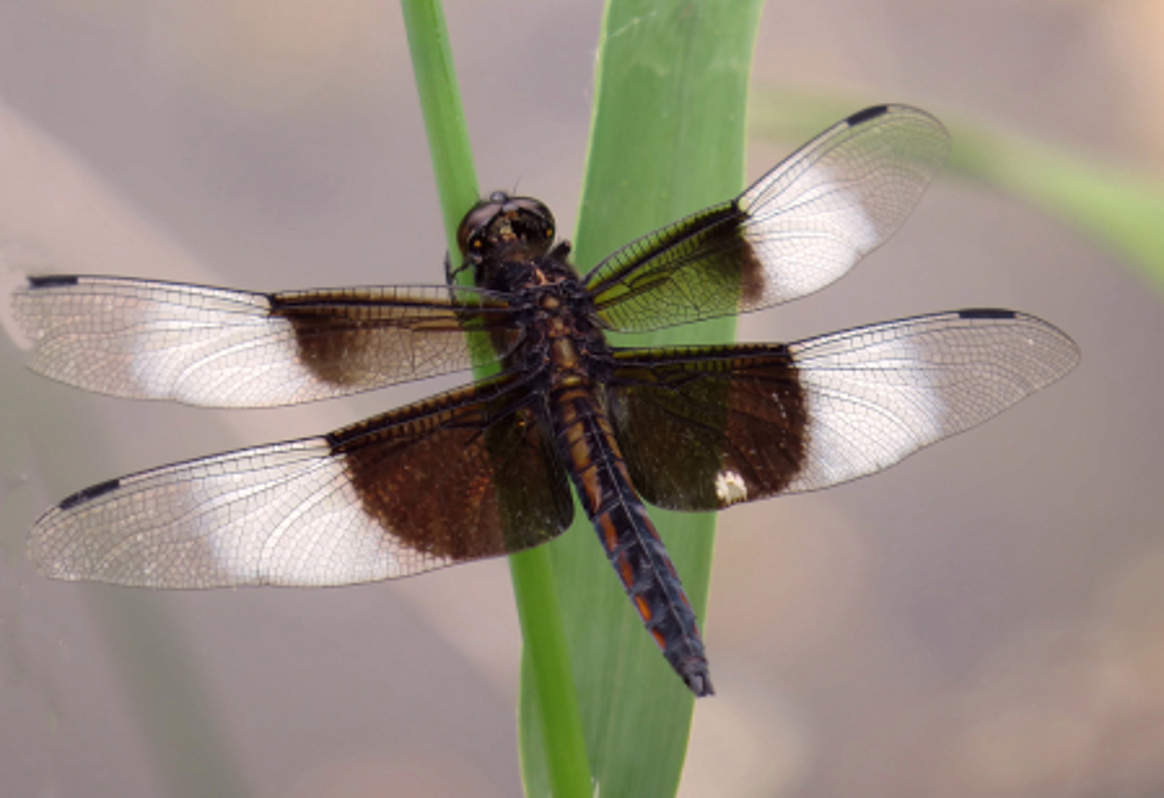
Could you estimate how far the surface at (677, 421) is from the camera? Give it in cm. about 8.3 cm
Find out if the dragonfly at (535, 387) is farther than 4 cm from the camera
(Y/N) Y
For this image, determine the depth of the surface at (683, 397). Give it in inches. about 3.2 in
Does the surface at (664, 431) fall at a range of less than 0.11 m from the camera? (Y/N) Y
